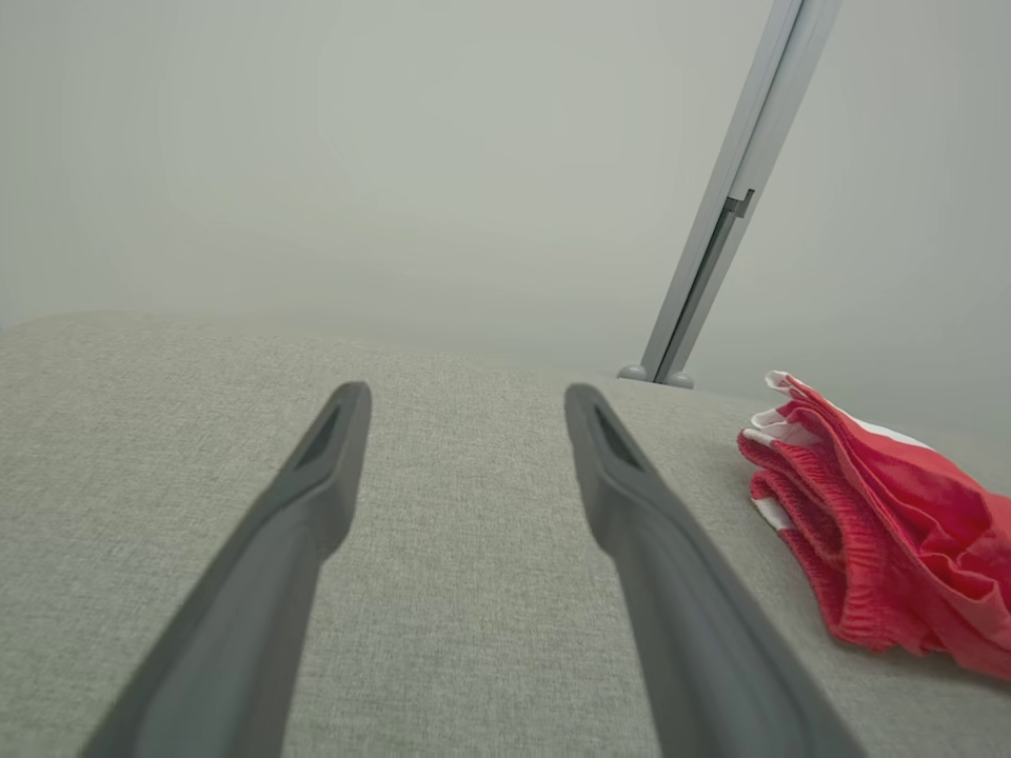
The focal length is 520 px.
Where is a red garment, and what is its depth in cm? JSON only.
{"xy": [940, 575], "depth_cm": 20.3}
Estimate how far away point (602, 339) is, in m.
0.734
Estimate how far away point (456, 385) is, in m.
0.383
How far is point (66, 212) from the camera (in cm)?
67.4
